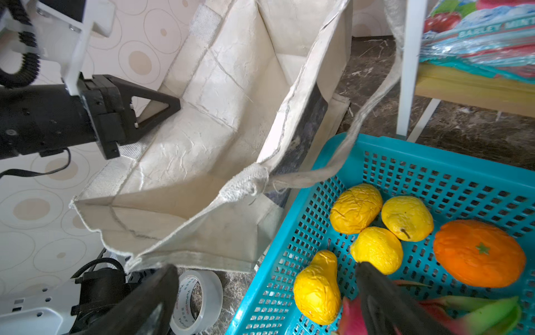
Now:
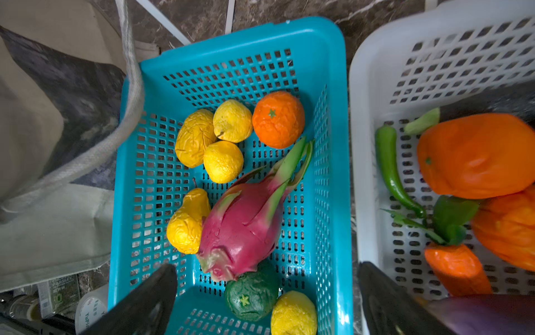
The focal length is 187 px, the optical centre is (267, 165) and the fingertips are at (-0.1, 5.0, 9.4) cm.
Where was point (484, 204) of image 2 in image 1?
out of view
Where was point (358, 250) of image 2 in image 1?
out of view
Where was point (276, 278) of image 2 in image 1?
out of view
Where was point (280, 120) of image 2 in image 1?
[495, 264]
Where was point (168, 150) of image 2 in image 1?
[322, 202]
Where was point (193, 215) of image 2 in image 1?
[332, 285]
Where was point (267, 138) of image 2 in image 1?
[459, 268]
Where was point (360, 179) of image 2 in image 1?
out of view
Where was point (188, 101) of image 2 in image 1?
[362, 173]
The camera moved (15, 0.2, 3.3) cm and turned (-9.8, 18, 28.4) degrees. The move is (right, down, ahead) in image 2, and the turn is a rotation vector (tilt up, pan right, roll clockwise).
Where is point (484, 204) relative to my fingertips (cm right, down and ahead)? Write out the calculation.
In image 1: out of view, so can't triangulate
Depth by eye ≈ 17.1 cm
Right of the camera ≈ 19.9 cm
Down from the camera ≈ 3.3 cm
Offset = (right, down, depth) − fingertips = (19.9, 3.3, 17.1) − (-0.1, 5.0, 9.4) = (20.0, -1.7, 7.7) cm
Between the fingers? no
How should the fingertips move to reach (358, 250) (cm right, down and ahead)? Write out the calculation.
In image 1: out of view, so can't triangulate
Depth by eye ≈ 14.4 cm
Right of the camera ≈ 7.0 cm
Down from the camera ≈ 6.1 cm
Offset = (right, down, depth) − fingertips = (7.0, 6.1, 14.4) − (-0.1, 5.0, 9.4) = (7.1, 1.1, 5.0) cm
Between the fingers? no
